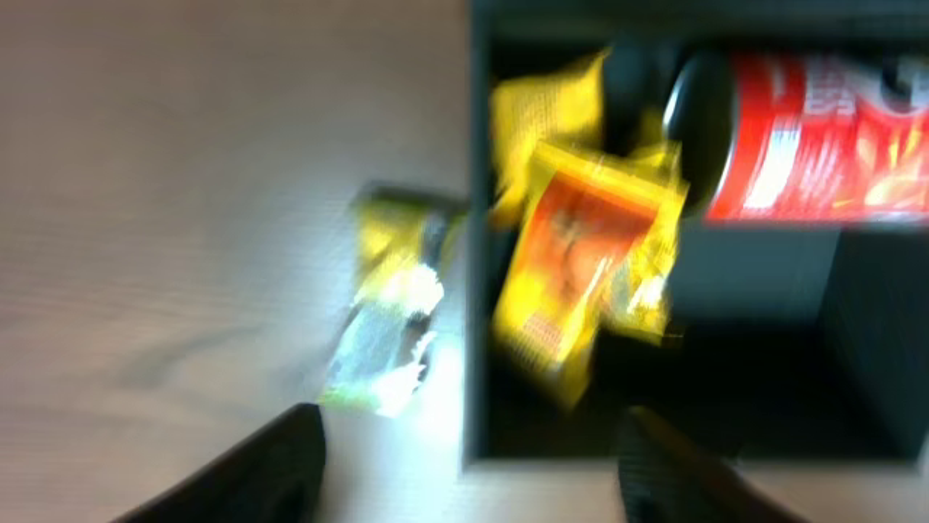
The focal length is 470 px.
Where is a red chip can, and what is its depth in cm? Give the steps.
Pixel: (801, 128)
Edges: (796, 219), (798, 55)
Apparent span = √((798 − 796)² + (219 − 55)²) = 164 px
Actual span ≈ 5.9 cm
Distance = focal length × actual span / apparent span = 470 × 5.9 / 164 = 16.9 cm
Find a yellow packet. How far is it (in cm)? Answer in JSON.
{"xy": [595, 201], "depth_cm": 19.5}
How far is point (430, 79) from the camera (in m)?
0.222
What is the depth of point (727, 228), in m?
0.243
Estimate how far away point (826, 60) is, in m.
0.166
